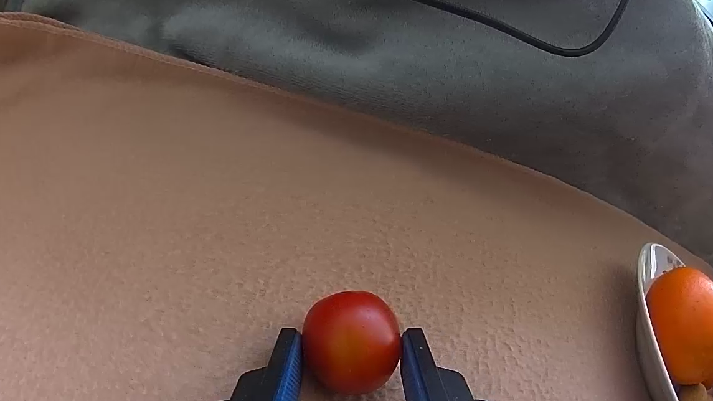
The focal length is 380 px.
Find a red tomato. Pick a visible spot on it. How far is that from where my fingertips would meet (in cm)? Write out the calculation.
Where the fingertips would meet: at (351, 340), depth ≈ 13.1 cm
Red tomato: at (350, 331), depth ≈ 10.8 cm
Forward = object depth − fingertip depth = 10.8 − 13.1 = -2.3 cm
Right of the fingertips ≈ 0.0 cm
Down from the fingertips ≈ -0.9 cm
Total distance = √(forward² + right² + down²) = √((-2.3)² + 0.0² + (-0.9)²) = 2.5 cm
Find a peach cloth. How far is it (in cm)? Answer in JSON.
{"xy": [94, 227], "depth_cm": 11.7}
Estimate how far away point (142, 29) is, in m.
0.166
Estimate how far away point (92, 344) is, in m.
0.095
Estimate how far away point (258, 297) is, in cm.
12.8
